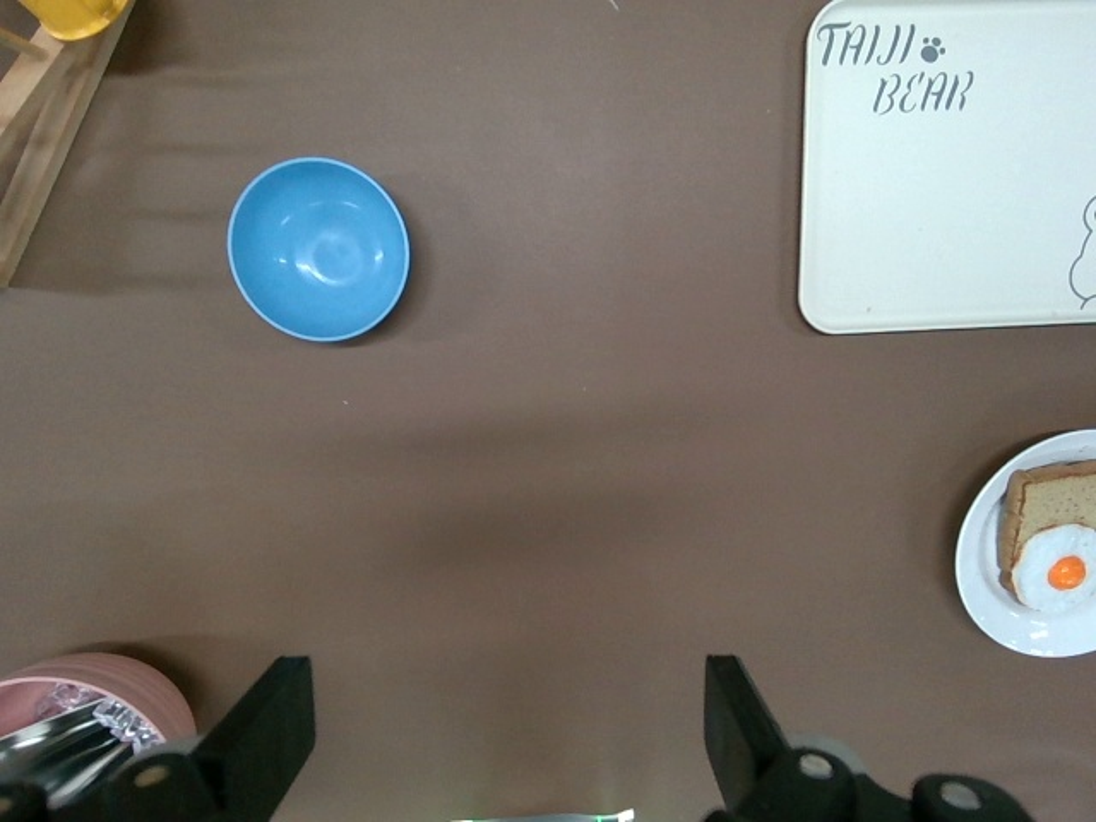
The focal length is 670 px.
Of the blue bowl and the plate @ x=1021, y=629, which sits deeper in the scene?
plate

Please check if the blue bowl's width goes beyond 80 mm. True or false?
True

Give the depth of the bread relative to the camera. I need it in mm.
568

